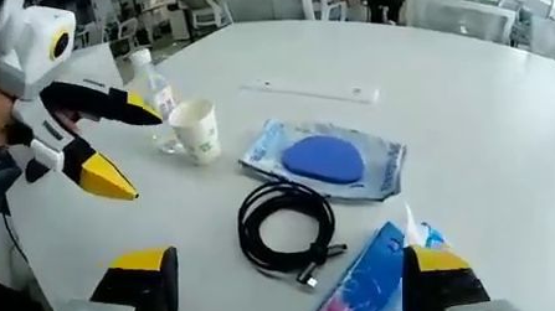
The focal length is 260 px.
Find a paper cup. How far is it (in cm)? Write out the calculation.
Pixel: (203, 125)
Endpoints: (176, 135), (217, 129)
Span in pixels = sqrt((217 - 176)^2 + (135 - 129)^2) = 41 px
Actual span: about 6.1 cm
Depth = focal length * actual span / span in pixels = 260 * 6.1 / 41 = 38.7 cm
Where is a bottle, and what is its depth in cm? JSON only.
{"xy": [155, 91], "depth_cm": 36.9}
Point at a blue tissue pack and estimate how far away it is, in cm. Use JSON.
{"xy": [370, 177], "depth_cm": 32.2}
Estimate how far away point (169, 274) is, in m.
0.084
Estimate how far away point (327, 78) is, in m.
0.580
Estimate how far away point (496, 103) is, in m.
0.430
